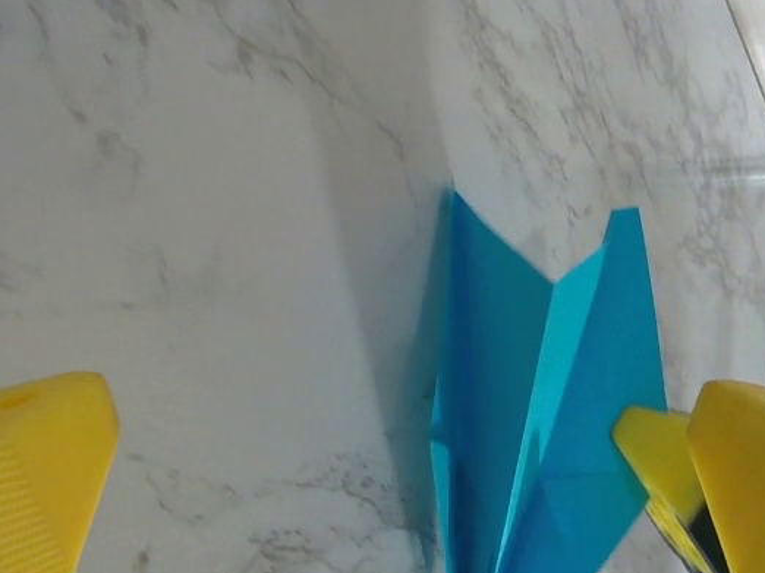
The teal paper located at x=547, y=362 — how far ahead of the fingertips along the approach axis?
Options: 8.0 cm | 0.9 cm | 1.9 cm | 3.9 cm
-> 8.0 cm
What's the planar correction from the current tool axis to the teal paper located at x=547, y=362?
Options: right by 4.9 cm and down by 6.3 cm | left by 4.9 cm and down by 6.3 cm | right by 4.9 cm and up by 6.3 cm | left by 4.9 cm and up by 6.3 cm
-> right by 4.9 cm and down by 6.3 cm
